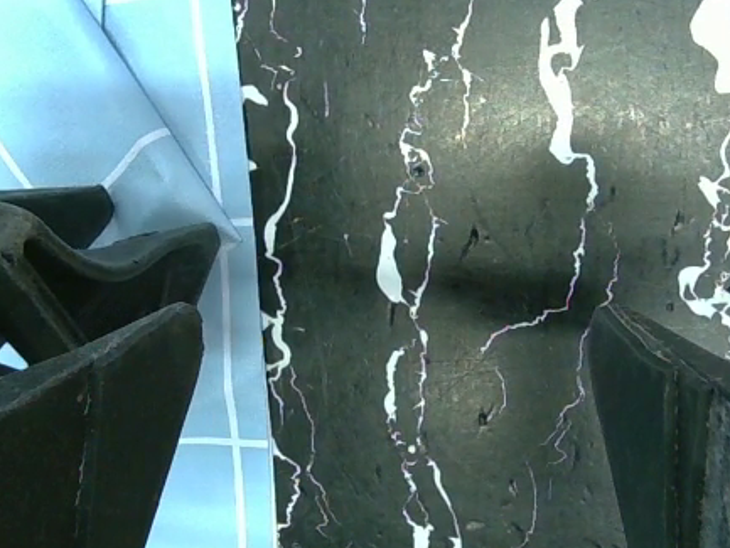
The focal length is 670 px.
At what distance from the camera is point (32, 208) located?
216 mm

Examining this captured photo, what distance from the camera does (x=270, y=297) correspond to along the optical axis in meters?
0.242

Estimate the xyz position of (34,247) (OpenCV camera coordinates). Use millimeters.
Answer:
(-62, -5, 130)

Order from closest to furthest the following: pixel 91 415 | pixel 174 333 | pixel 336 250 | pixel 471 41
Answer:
pixel 91 415 → pixel 174 333 → pixel 471 41 → pixel 336 250

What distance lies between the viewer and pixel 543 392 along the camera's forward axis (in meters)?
0.219

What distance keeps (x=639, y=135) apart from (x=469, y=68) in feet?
0.190

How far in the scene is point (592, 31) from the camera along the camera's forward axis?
19.6 cm

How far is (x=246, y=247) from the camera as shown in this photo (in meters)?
0.240

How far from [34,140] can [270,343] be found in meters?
0.114

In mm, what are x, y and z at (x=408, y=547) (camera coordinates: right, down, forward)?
(16, 98, 243)

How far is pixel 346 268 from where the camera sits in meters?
0.232

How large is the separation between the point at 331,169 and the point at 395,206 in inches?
1.01

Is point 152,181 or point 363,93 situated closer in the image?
point 363,93

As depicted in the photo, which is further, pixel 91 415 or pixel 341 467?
pixel 341 467

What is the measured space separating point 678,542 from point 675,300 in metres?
0.119

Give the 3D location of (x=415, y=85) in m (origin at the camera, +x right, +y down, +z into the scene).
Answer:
(0.017, -0.062, 0.214)

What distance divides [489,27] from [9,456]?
0.176 meters

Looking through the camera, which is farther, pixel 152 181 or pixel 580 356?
pixel 152 181

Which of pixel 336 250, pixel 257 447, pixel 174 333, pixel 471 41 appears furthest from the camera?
pixel 257 447

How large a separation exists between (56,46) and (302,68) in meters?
0.091

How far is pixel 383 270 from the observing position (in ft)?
0.748

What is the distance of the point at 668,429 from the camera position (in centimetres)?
10.1

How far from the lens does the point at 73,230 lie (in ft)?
0.770
